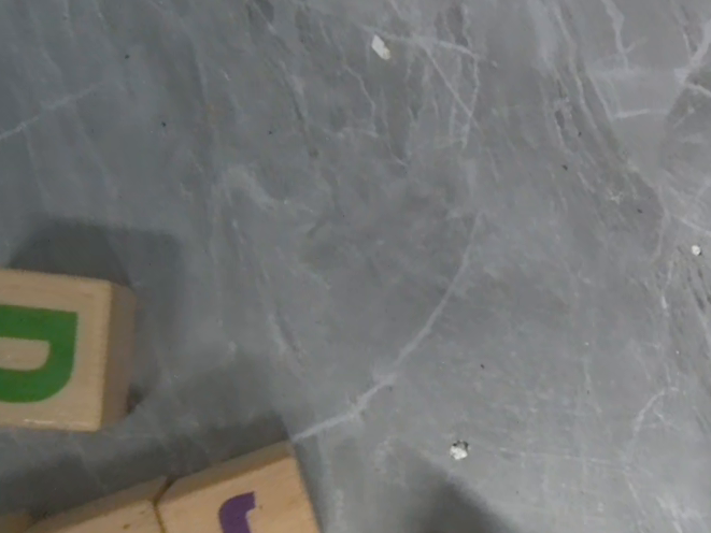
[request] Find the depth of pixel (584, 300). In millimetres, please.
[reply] 202 millimetres.
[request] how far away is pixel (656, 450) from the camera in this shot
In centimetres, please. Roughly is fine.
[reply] 20 centimetres.
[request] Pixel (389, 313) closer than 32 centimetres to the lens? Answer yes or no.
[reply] Yes.
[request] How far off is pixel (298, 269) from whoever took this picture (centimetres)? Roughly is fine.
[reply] 20 centimetres.
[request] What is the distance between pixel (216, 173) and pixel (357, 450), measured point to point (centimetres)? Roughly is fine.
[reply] 7 centimetres.
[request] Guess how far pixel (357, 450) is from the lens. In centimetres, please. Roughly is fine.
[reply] 19 centimetres.
